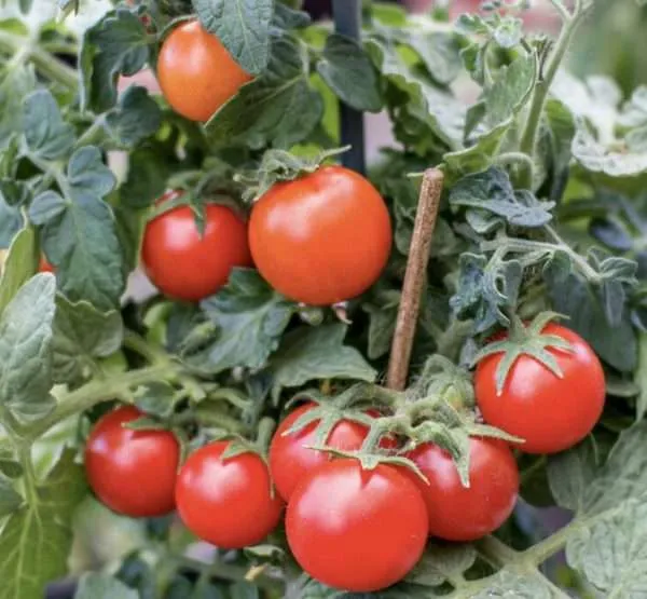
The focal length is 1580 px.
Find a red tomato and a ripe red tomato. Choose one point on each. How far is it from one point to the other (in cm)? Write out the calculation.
Red tomato: at (357, 526), depth: about 40.7 cm
Ripe red tomato: at (321, 236), depth: about 43.7 cm
Gap across the image: about 7.6 cm
Depth gap = 43.7 - 40.7 = 3.0 cm
Straight-line distance = sqrt(gap across the image^2 + depth gap^2) = sqrt(7.6^2 + 3.0^2) = 8.2 cm
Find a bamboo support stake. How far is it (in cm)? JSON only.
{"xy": [414, 278], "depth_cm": 44.3}
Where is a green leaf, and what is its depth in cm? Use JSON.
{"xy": [87, 234], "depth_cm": 46.4}
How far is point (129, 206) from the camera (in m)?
0.501
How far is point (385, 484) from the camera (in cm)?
40.9
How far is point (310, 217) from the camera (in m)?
0.436
